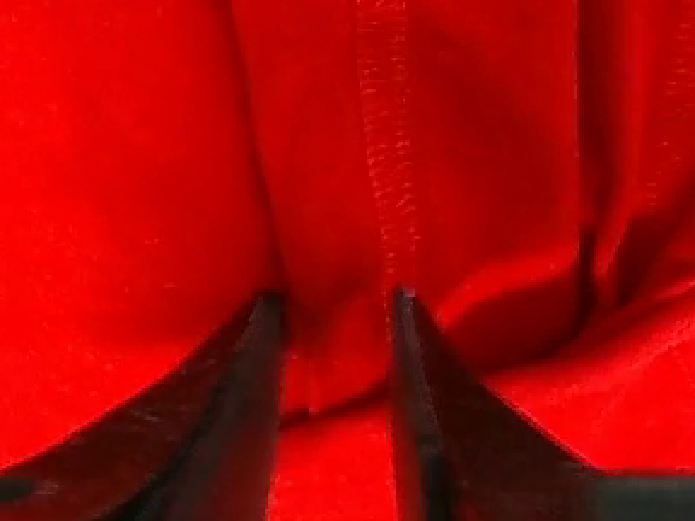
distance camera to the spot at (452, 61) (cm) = 12.7
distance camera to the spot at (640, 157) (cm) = 14.2
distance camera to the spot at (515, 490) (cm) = 7.7
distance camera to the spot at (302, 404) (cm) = 15.8
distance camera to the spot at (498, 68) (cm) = 12.9
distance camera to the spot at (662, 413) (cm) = 17.6
